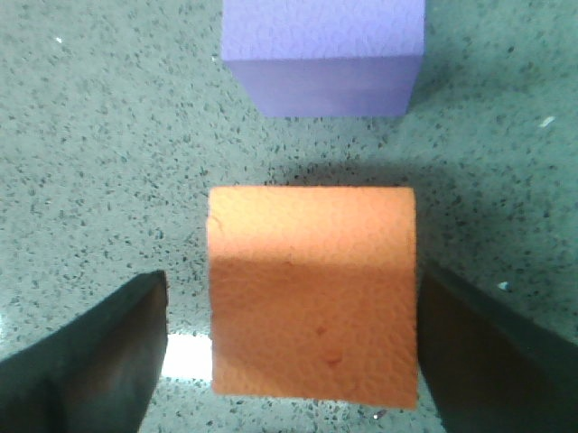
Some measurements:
Of the pair the purple cube near 320,54 and the spot at pixel 12,41, the one farther out is the spot at pixel 12,41.
Between the orange cube near 312,290 and the spot at pixel 91,343, the one lying at greater depth is the orange cube near 312,290.
The spot at pixel 302,17 has a depth from the camera of 0.133 metres.
The distance from the camera to the spot at pixel 408,42 is 0.126 metres.
Ranking the spot at pixel 318,380 and the spot at pixel 240,104 by depth, the farther comes out as the spot at pixel 240,104.
The spot at pixel 504,205 sits 0.175 metres from the camera.
